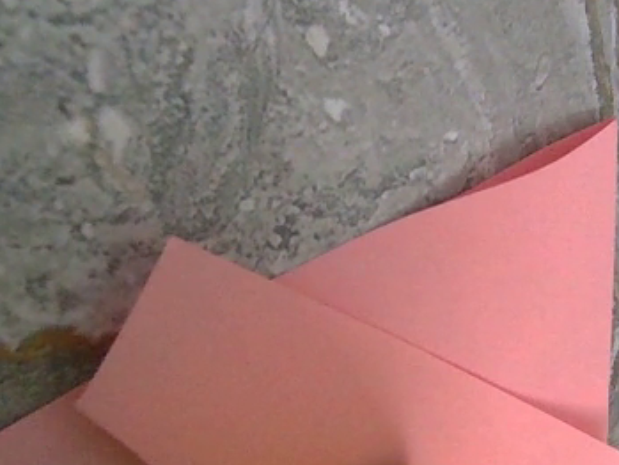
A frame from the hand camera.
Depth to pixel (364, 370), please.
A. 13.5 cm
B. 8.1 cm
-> B
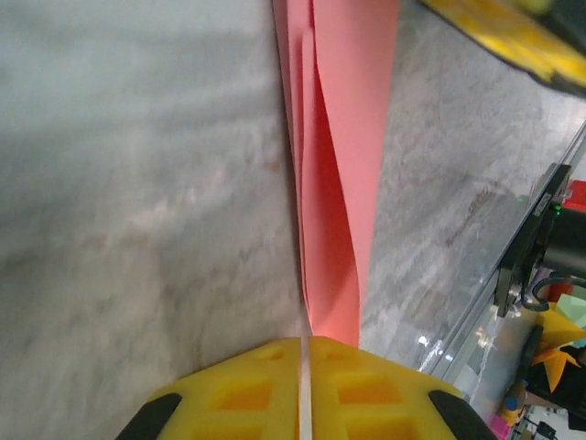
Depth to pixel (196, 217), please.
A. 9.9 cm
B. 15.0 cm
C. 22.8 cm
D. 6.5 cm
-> D
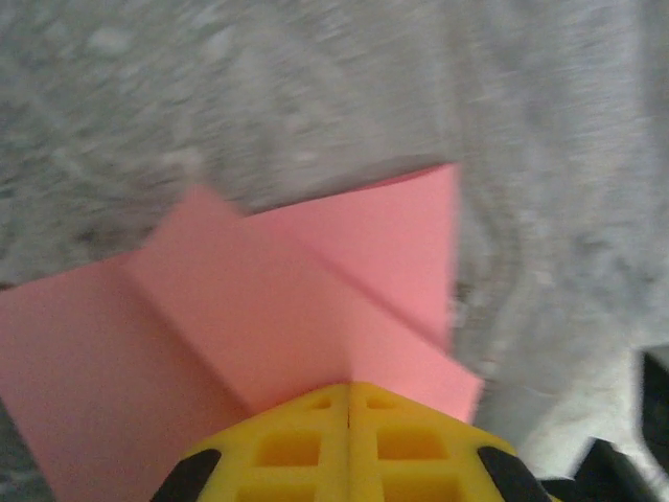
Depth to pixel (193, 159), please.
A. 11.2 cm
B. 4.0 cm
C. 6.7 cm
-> C
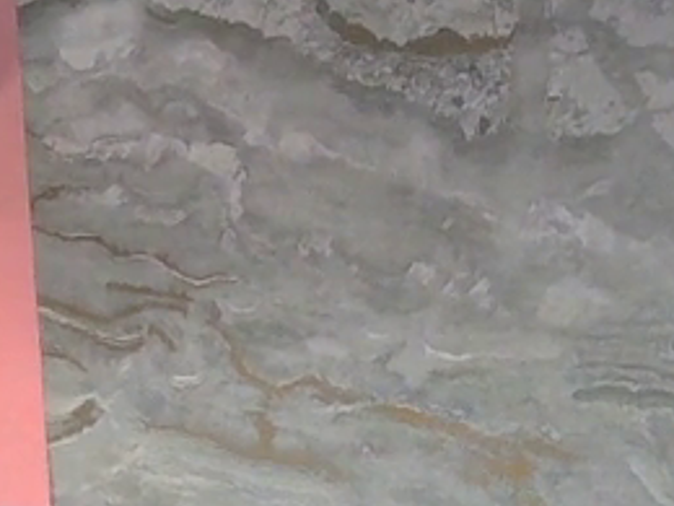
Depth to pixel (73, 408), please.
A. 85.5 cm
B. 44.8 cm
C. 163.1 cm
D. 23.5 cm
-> D
